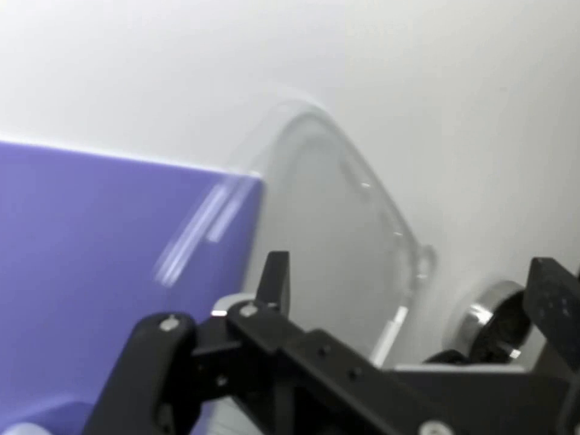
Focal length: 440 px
* **depth at pixel (228,167):** 8 inches.
* **distance from camera to pixel (362,331):** 12 inches.
* **pixel (443,190) camera depth:** 12 inches.
* **pixel (224,225) depth value:** 9 inches.
* **viewer distance to pixel (29,310):** 7 inches.
* **pixel (541,413) depth:** 3 inches.
* **pixel (37,83) camera distance:** 6 inches.
* **pixel (443,190) ↔ pixel (228,167) distance:** 6 inches.
